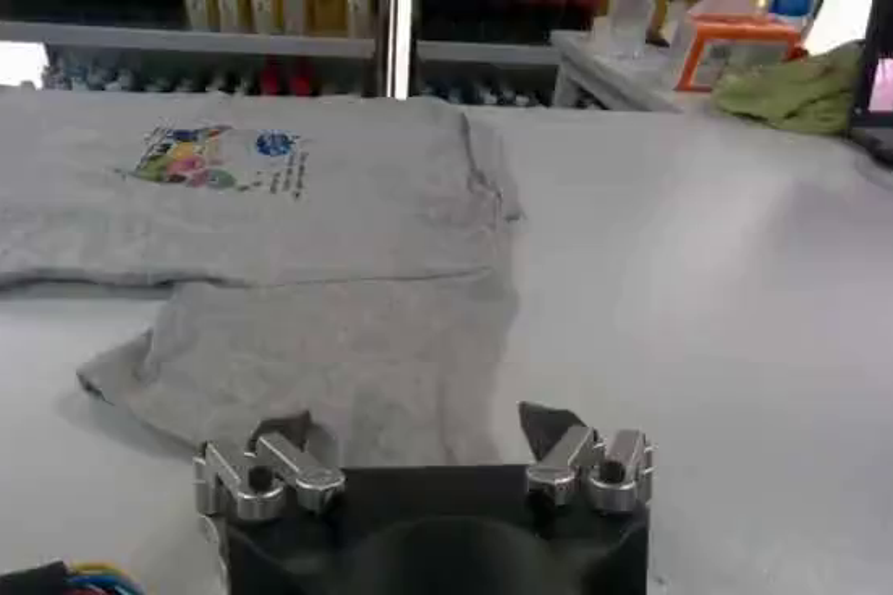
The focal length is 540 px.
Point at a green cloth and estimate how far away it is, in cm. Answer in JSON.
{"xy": [793, 94], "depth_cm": 65.3}
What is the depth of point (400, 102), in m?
0.62
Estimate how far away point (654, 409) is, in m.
0.26
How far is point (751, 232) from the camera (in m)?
0.42
